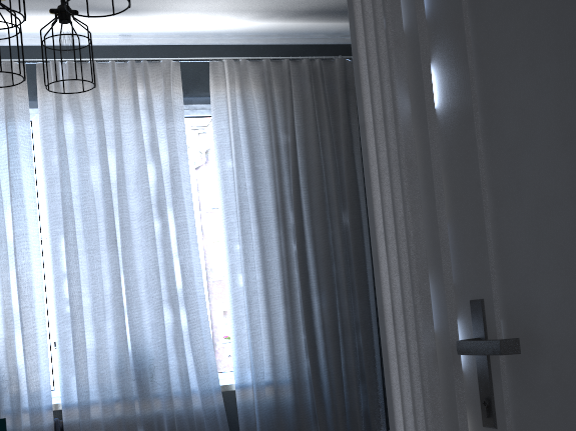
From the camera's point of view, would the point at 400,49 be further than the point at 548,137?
Yes

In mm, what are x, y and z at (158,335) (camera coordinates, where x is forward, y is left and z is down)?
(4998, 737, 684)

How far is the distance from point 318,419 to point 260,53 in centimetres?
233

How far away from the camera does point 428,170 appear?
1568 mm

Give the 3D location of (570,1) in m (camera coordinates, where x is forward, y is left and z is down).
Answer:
(1.23, -0.37, -0.28)

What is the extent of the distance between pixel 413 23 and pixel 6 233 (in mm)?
3763

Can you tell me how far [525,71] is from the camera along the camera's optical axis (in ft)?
4.38

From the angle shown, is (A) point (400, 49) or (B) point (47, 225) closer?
(A) point (400, 49)

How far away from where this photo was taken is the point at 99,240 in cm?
503

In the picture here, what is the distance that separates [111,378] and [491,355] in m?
3.81

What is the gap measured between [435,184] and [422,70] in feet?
0.65

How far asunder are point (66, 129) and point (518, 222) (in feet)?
13.4

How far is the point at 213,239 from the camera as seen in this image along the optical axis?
5.69 metres

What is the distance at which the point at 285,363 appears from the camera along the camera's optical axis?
5274 mm

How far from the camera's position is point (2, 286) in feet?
15.6

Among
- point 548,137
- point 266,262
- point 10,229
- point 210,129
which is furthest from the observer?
point 210,129

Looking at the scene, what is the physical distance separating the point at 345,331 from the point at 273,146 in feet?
3.95

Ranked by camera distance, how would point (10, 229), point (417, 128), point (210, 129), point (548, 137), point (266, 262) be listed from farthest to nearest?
point (210, 129)
point (266, 262)
point (10, 229)
point (417, 128)
point (548, 137)

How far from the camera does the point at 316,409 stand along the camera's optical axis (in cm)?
527

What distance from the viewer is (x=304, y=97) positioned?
556cm

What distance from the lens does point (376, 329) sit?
5510 mm

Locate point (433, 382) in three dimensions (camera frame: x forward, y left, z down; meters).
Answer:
(1.55, -0.25, 0.29)

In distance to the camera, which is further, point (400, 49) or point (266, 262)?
point (266, 262)
